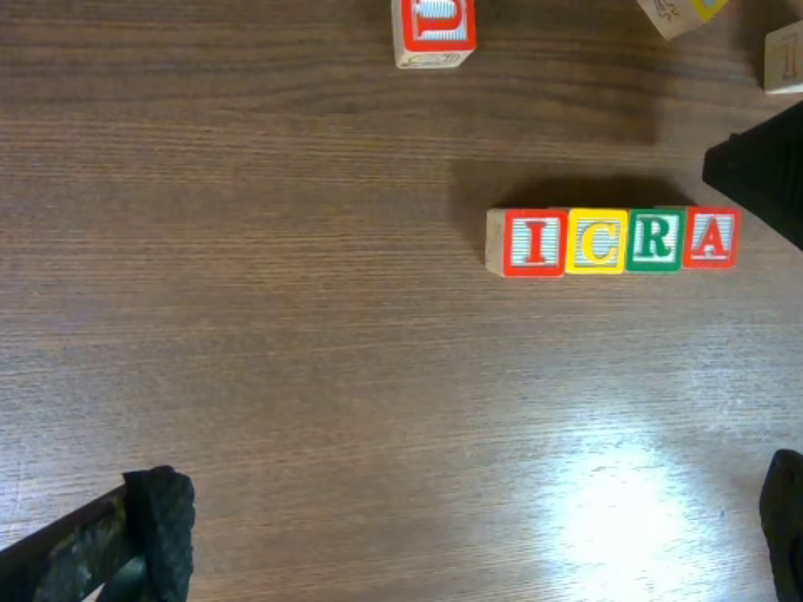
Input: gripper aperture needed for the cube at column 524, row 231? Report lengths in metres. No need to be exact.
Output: 0.03 m.
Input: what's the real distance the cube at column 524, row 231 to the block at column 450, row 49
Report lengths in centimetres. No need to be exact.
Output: 8 cm.
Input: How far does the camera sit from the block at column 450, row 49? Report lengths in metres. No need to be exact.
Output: 0.22 m.
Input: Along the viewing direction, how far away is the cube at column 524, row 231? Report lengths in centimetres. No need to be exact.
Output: 24 cm.
